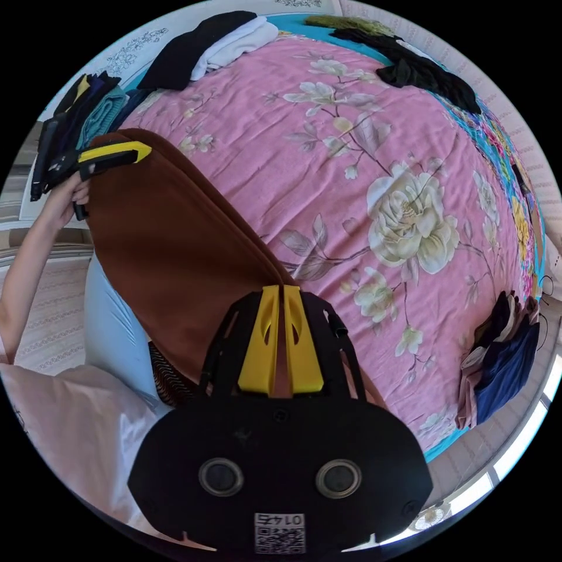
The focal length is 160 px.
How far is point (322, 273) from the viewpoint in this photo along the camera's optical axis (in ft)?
0.80

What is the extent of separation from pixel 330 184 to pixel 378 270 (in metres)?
0.16

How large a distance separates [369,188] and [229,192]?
0.24 meters

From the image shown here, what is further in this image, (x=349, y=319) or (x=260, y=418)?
(x=349, y=319)

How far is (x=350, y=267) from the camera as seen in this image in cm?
24.0

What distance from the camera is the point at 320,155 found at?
0.743ft

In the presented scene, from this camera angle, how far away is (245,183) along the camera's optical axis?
23.9 centimetres

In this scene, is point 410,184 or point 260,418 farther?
point 410,184

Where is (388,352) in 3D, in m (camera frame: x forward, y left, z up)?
(0.242, -0.193, -0.119)

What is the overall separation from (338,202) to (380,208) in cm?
7.6

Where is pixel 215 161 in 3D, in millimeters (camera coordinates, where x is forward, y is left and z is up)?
(233, 118, 226)

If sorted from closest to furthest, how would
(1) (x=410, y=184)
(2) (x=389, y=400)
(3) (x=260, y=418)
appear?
(3) (x=260, y=418) < (1) (x=410, y=184) < (2) (x=389, y=400)

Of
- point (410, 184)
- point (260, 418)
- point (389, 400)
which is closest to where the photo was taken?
point (260, 418)

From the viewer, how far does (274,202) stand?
242 millimetres

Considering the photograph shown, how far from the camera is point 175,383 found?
50.4 cm

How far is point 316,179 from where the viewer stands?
0.23 meters

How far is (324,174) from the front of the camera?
0.762 ft

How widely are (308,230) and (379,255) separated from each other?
12.3 centimetres

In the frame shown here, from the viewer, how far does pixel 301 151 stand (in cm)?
22.7

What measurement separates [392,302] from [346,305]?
0.08m

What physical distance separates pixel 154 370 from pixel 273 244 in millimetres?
644

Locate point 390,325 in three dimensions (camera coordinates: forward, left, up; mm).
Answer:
(238, -187, -68)
